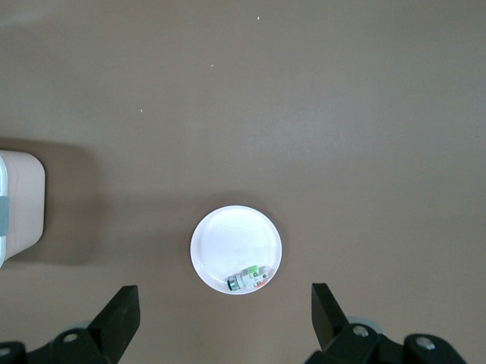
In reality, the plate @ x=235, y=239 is 18.4 centimetres wide.
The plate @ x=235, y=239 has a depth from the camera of 60.5 centimetres.
